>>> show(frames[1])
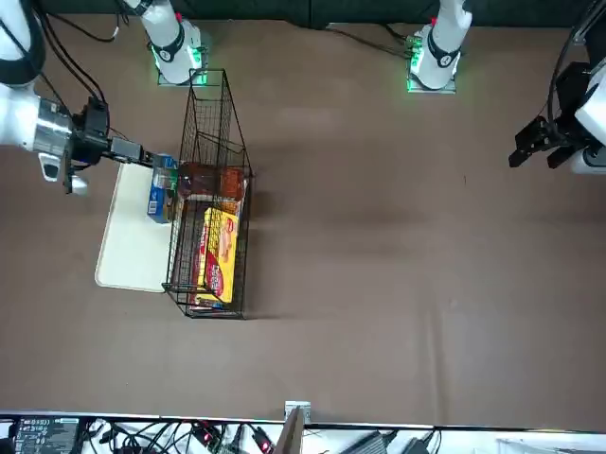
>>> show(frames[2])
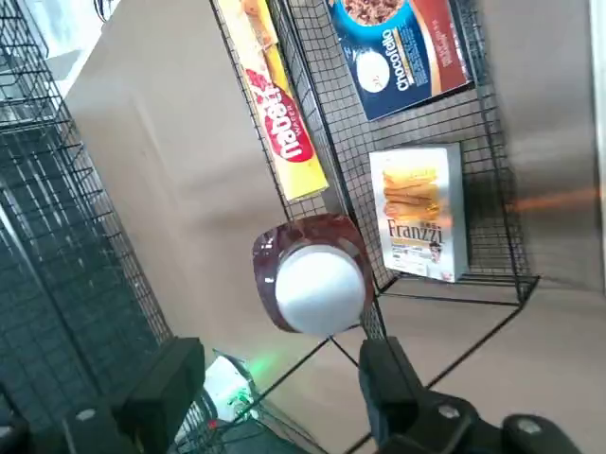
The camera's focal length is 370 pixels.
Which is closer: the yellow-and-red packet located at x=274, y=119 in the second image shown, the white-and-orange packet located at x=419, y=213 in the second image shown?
yellow-and-red packet
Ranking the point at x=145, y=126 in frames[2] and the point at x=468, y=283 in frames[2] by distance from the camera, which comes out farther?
point at x=145, y=126 in frames[2]
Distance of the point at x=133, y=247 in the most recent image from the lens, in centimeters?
136.2
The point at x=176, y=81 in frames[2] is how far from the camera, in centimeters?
75.3
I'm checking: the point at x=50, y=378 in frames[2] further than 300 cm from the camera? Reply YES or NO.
NO.
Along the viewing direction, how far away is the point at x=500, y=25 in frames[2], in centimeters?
34.5
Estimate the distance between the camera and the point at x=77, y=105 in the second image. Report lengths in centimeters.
119.3
